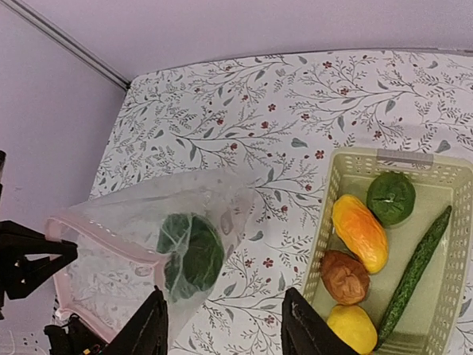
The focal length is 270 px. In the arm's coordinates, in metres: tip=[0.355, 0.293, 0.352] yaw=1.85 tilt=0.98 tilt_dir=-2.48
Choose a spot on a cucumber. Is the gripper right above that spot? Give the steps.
Cucumber: pixel (426, 247)
Going straight down, the gripper lands at: (327, 280)
Gap right in the picture ≈ 0.145 m
Gap up in the picture ≈ 0.018 m
Picture right, in the arm's axes = (cos(yaw), sin(yaw)) = (cos(1.85), sin(1.85)) = (-0.276, 0.961)
Picture up, in the arm's axes = (-sin(yaw), cos(yaw)) = (-0.961, -0.276)
Move = gap right × picture right + gap up × picture up = 0.145 × (-0.276, 0.961) + 0.018 × (-0.961, -0.276) = (-0.057, 0.134) m
New position = tip + move = (0.355, 0.293) + (-0.057, 0.134) = (0.298, 0.427) m
Length of the move = √((-0.057)² + 0.134²) = 0.146 m
Lined up (within 0.02 m)? 0.146 ≥ 0.02, so no
